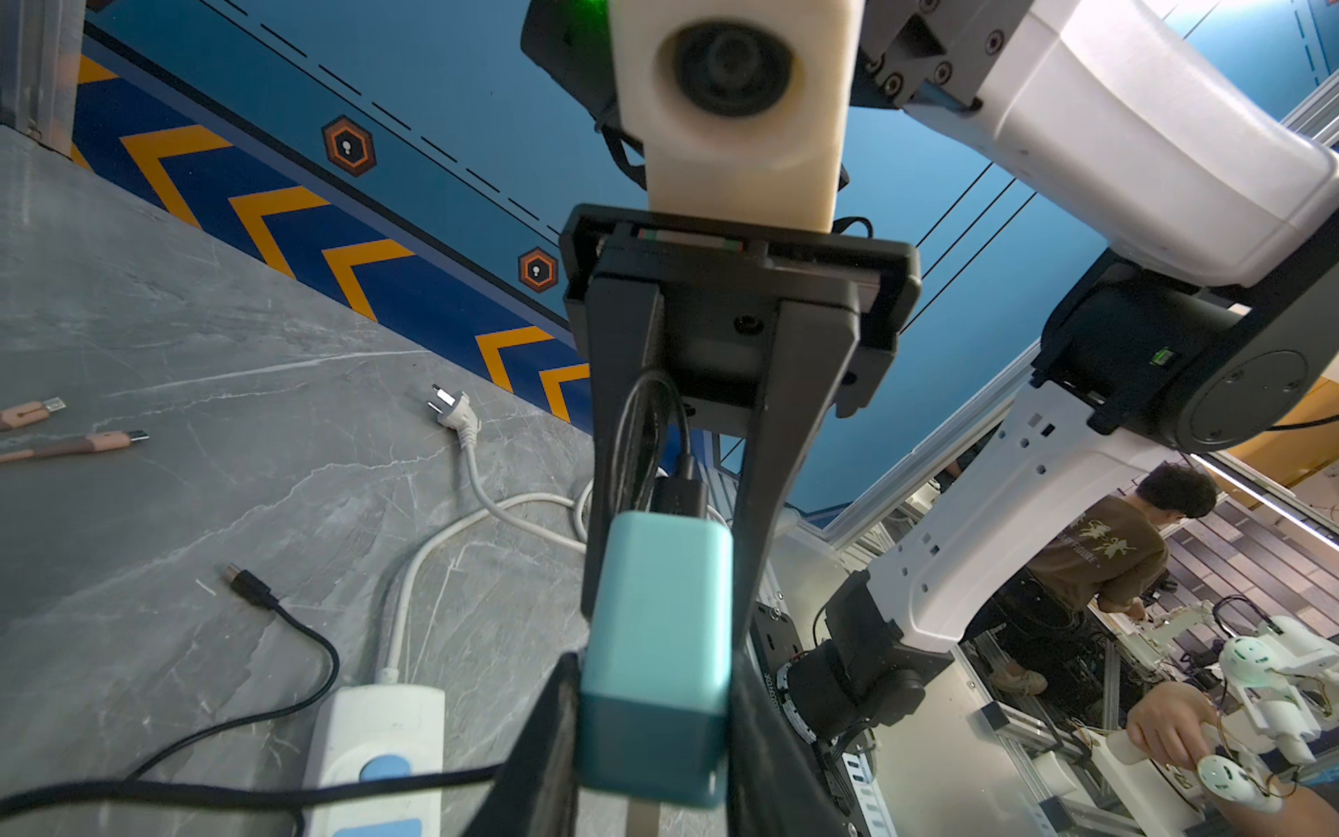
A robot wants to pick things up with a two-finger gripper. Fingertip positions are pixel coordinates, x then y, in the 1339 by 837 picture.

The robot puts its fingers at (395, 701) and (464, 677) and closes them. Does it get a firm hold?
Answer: No

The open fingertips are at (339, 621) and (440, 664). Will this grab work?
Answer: Yes

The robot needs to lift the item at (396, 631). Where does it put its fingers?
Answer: [[386, 566], [428, 584]]

